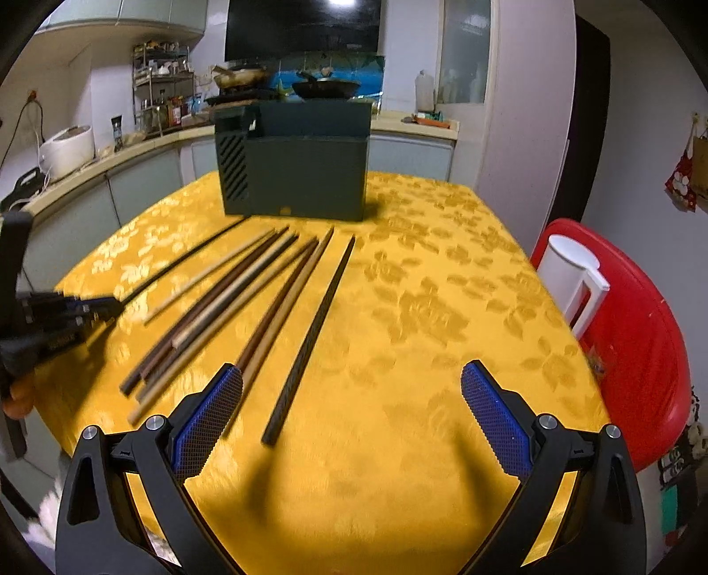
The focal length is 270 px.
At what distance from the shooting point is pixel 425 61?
1.06 meters

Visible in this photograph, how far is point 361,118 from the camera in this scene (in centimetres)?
30.5

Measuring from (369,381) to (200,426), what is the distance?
11.9 cm

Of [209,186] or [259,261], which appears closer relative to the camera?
[259,261]

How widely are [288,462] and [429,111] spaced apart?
5.015 feet

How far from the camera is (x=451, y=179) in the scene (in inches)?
37.69

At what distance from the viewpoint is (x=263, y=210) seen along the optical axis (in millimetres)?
361

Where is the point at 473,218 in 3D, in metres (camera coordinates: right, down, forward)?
(0.202, -0.120, 0.409)

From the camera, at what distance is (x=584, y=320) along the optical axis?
37.6 cm

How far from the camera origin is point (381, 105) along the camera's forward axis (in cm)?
126.5

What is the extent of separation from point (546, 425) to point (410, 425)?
9.9cm

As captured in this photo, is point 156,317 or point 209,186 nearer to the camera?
point 156,317

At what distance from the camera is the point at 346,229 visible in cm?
34.3

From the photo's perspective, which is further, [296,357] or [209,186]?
[209,186]

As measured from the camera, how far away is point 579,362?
0.18 m

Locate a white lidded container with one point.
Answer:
(571, 279)

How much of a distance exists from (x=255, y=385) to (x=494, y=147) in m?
0.85

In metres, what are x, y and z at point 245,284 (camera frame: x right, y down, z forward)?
(-0.098, -0.006, 0.241)
